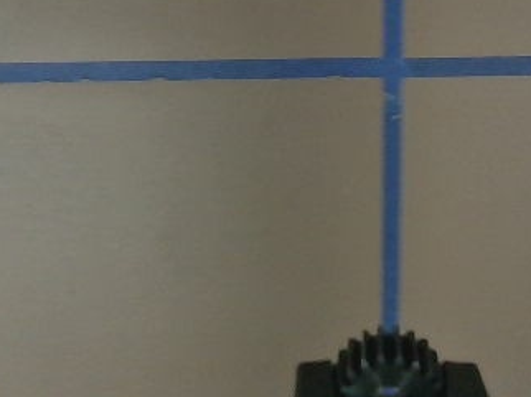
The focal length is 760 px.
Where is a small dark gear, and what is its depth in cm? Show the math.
Pixel: (390, 378)
Edge pixels: (338, 389), (442, 389)
Apparent size = 442 − 338 = 104 px
True size ≈ 2.0 cm
Distance = focal length × true size ÷ apparent size = 760 × 2.0 ÷ 104 = 14.6 cm
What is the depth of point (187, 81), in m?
0.38
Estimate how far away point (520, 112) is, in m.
0.39
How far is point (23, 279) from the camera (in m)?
0.41
